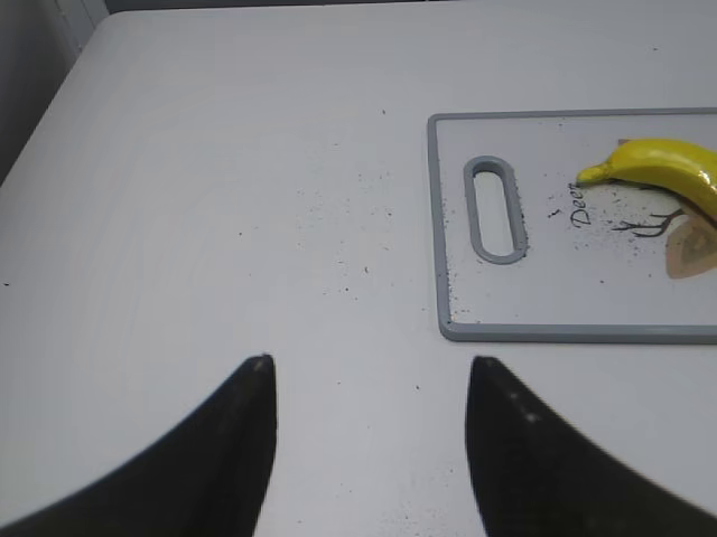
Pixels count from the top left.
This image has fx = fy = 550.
The cutting board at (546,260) right of the gripper?
[A] Yes
[B] No
=> A
Work out how far the gripper fingertips are from the banana.
[A] 70 cm
[B] 38 cm
=> B
how far away is the cutting board from the camera in this shot
[A] 78 cm
[B] 40 cm
=> B
